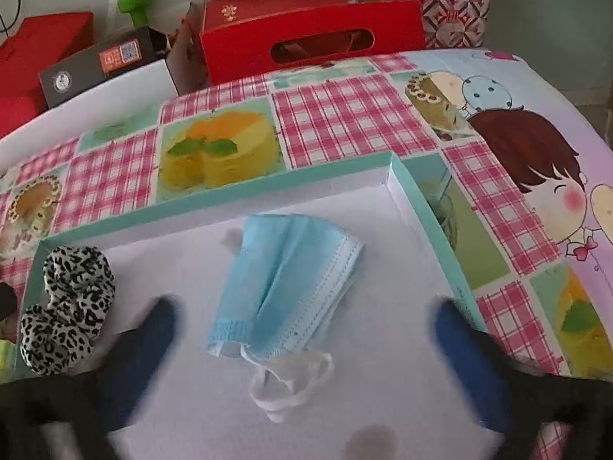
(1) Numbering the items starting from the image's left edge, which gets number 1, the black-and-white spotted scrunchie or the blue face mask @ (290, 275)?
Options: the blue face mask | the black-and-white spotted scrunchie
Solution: the black-and-white spotted scrunchie
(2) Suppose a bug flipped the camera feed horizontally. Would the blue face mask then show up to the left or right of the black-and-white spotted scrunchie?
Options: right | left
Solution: left
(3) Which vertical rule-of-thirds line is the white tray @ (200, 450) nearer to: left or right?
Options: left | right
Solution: left
